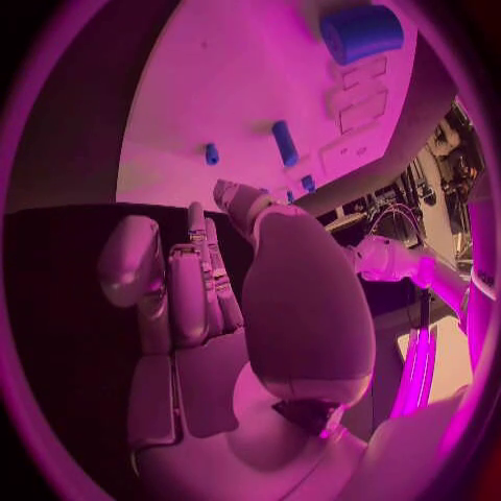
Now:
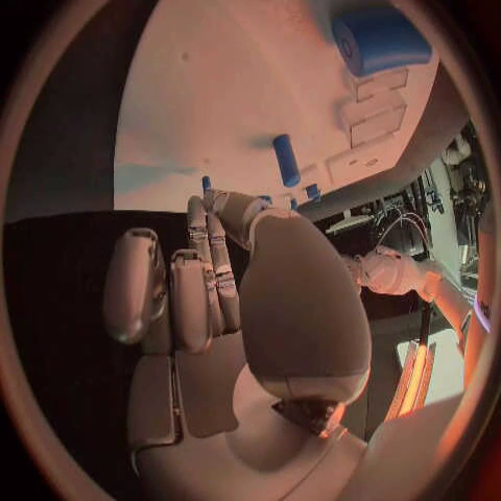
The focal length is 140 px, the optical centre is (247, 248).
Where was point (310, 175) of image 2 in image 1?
[305, 165]
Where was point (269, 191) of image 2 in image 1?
[267, 183]
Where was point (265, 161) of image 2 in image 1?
[265, 147]
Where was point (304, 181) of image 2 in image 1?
[300, 170]
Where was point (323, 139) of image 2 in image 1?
[315, 127]
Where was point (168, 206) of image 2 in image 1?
[170, 200]
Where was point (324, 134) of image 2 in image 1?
[316, 122]
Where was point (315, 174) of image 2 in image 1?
[310, 164]
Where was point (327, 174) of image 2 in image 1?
[320, 164]
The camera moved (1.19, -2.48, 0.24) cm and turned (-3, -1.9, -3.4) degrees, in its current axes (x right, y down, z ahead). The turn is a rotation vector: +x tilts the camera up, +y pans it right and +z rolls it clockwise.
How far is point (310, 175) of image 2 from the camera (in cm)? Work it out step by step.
Same point in image 1: (305, 165)
Lens distortion: too large to triangulate
Depth by eye: about 20.8 cm
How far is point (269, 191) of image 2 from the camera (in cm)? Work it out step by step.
Same point in image 1: (267, 183)
Lens distortion: too large to triangulate
Depth by eye: about 24.6 cm
